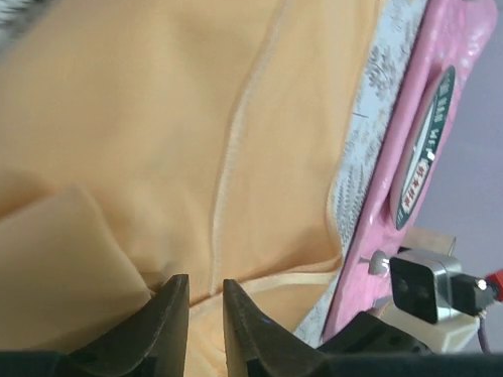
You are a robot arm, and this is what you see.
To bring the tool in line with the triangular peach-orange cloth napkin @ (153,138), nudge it left.
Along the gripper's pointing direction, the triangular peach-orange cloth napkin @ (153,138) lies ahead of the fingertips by 0.5 in.
